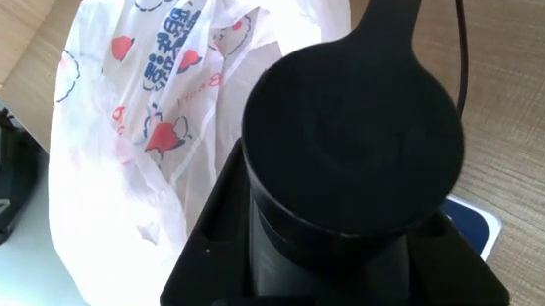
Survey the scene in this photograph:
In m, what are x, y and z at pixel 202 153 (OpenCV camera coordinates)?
(-0.070, 0.000, 0.327)

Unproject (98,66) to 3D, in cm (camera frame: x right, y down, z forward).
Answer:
(-17.0, -8.4, 31.9)

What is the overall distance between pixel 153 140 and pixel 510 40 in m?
0.34

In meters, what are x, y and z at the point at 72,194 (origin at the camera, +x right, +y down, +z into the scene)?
(-0.162, 0.034, 0.262)

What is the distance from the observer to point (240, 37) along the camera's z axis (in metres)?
0.35

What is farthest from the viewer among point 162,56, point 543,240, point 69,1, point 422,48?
point 69,1

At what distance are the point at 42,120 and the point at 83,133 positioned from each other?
28.4cm

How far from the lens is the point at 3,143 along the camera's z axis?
1490 millimetres

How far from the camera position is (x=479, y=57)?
24.9 centimetres

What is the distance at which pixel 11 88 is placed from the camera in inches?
22.63

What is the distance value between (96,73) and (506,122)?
1.165ft

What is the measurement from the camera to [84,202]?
0.27 m

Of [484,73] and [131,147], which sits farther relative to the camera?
[131,147]

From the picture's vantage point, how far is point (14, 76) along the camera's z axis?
0.58 metres

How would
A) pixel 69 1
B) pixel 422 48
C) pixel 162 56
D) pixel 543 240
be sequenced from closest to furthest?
pixel 543 240 < pixel 422 48 < pixel 162 56 < pixel 69 1

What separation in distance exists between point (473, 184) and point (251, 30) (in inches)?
10.18

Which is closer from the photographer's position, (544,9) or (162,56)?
(544,9)

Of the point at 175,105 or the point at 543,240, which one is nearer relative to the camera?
the point at 543,240

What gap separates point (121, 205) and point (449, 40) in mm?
310

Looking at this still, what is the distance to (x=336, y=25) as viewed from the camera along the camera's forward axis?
22.4cm

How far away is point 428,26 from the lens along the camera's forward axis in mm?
276

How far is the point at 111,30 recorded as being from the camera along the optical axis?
0.32m

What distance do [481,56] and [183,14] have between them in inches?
11.00
